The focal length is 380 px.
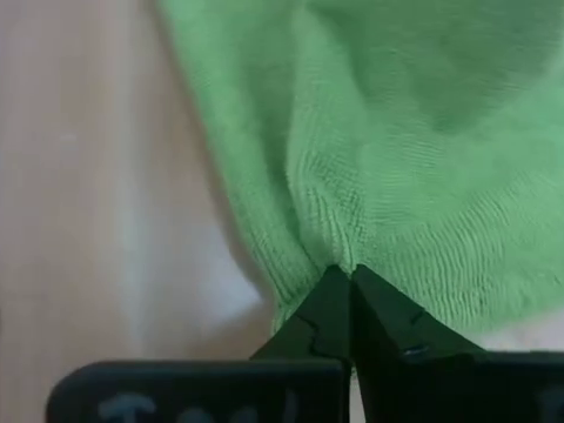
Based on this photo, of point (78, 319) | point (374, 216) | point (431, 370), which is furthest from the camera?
point (374, 216)

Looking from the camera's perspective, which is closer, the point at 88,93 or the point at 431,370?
the point at 431,370

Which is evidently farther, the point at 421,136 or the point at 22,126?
the point at 421,136

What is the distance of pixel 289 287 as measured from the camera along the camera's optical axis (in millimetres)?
114

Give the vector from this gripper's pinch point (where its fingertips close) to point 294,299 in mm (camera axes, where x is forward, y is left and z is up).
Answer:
(6, 14, -7)

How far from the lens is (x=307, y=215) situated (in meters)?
0.117

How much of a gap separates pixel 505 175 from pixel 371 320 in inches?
4.02

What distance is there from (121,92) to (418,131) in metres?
0.102

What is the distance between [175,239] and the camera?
4.51 inches

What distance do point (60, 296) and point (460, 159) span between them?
137mm

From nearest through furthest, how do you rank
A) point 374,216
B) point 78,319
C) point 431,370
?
point 431,370
point 78,319
point 374,216

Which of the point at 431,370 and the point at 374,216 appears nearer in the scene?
the point at 431,370

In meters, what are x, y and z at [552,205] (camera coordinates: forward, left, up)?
(0.140, -0.105, 0.003)

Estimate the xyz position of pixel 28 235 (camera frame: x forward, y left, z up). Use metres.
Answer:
(0.104, 0.066, -0.006)

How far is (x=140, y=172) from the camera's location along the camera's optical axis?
0.117m

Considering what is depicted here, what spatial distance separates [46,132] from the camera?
112mm

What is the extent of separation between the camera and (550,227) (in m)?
0.138

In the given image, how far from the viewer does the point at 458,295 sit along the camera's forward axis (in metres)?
0.124

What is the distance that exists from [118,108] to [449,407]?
4.65 inches

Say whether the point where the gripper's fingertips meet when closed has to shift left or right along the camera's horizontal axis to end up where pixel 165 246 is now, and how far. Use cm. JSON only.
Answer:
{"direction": "left", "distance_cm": 5.2}

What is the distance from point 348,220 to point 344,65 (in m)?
0.056

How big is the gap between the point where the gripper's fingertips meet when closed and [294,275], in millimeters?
15

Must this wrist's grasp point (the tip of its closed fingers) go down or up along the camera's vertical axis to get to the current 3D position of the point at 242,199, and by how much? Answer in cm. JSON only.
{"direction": "up", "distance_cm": 2.3}

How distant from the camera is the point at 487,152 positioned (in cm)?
14.2

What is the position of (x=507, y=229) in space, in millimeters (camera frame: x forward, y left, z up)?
(133, -82, -7)

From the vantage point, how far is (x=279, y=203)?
0.121 metres

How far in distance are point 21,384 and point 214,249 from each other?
0.185ft
